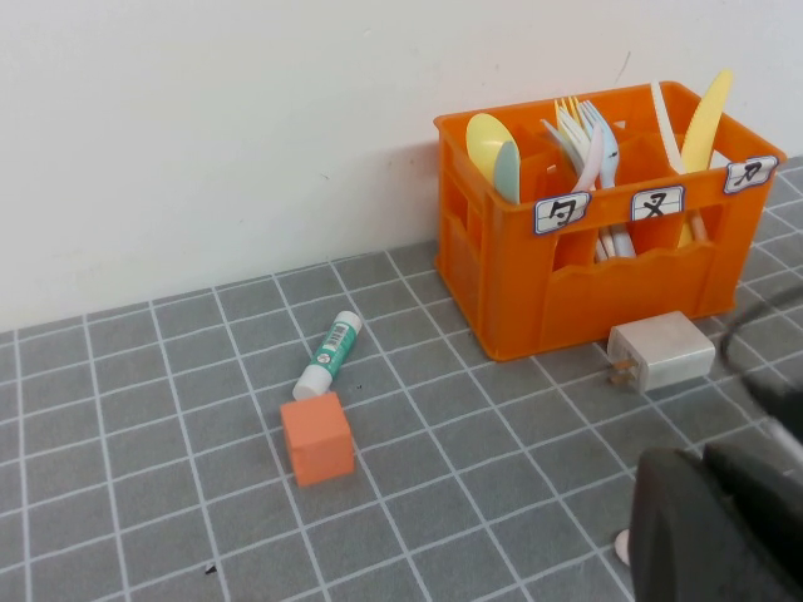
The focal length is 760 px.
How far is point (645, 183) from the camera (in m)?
0.485
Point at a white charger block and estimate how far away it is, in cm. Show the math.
Location: (661, 353)
Edges: (611, 365), (707, 337)
Size in pixels = sqrt((707 - 611)^2 + (365 - 337)^2) = 100 px
Physical size ≈ 6.7 cm
Distance = focal length * physical size / size in pixels = 760 * 6.7 / 100 = 50.9 cm
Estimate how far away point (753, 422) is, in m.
0.503
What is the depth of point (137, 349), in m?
0.572
